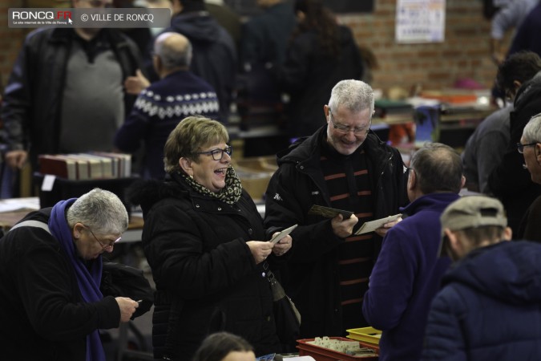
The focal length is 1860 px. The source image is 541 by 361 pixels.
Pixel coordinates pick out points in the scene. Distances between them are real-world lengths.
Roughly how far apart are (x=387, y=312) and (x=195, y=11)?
829 cm

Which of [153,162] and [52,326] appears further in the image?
[153,162]

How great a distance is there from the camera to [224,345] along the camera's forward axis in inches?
221

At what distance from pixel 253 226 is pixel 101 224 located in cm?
88

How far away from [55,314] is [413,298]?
52.8 inches

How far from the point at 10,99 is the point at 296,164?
4.85 m

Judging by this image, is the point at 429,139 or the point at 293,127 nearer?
the point at 429,139

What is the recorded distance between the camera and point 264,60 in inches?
689

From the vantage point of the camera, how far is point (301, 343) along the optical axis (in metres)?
7.55

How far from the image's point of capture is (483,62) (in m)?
22.5

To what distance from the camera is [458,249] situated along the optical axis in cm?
568

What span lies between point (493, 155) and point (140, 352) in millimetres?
2714

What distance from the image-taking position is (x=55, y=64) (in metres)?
12.5

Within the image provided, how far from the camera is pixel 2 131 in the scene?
13.9 m

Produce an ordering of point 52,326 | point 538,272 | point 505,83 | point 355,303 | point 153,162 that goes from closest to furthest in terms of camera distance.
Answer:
point 538,272 → point 52,326 → point 355,303 → point 505,83 → point 153,162

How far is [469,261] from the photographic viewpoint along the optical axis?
17.9 ft

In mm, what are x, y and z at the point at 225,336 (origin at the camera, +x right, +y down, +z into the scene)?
(-137, 476, 5672)

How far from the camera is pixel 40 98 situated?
12.7m

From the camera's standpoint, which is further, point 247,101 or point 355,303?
point 247,101

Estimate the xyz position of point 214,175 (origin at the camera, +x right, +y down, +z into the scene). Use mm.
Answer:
(-227, -21, 7508)

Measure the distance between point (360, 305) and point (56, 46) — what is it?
16.1 feet

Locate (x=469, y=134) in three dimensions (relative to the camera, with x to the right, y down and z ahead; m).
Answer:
(1.62, -0.37, 15.11)

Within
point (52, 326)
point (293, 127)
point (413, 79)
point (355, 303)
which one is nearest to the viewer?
point (52, 326)
